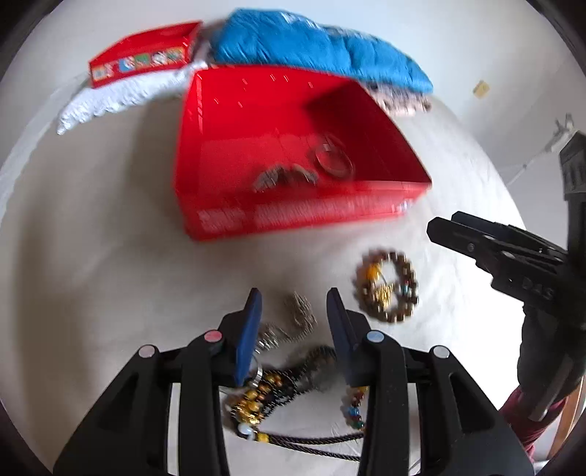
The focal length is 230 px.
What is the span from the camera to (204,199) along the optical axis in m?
0.14

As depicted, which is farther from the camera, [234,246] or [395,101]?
[395,101]

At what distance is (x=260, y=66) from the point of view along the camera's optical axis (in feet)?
0.81

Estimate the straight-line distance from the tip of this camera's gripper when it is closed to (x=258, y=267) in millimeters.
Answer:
71

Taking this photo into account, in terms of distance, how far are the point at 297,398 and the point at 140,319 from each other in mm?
145

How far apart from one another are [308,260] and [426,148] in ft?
1.21

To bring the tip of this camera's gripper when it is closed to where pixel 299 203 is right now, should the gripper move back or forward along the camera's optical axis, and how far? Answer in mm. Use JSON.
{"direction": "forward", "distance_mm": 47}

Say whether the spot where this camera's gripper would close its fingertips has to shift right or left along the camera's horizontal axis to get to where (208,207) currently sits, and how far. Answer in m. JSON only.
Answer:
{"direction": "left", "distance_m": 0.060}

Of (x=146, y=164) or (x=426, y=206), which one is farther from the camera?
(x=426, y=206)

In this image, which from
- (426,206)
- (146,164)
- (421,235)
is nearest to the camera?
(146,164)

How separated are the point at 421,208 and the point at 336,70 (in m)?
0.29

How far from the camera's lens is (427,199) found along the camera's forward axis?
29.6cm

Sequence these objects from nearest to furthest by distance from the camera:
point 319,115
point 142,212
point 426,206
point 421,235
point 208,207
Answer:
point 208,207 < point 142,212 < point 421,235 < point 426,206 < point 319,115

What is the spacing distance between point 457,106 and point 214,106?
3.460ft

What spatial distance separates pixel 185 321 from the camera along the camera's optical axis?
6.24 inches

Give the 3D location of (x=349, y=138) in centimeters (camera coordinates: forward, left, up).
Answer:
(31.1, -8.4, 15.6)

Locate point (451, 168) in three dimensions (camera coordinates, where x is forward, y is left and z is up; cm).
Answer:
(37.1, -32.8, 15.0)

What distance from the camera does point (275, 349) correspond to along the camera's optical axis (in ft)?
0.55

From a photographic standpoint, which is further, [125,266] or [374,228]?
[374,228]

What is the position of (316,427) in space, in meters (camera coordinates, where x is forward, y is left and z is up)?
(0.141, -0.019, -0.157)

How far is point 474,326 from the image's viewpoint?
220 millimetres

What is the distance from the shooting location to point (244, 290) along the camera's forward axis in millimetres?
182

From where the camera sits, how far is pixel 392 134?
0.25 metres

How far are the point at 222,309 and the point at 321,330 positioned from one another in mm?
85

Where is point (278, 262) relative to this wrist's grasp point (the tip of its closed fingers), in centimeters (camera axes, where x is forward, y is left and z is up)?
(7.0, 1.3, 1.6)

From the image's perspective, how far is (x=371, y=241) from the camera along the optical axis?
0.23 m

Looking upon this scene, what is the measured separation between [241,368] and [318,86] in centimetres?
37.4
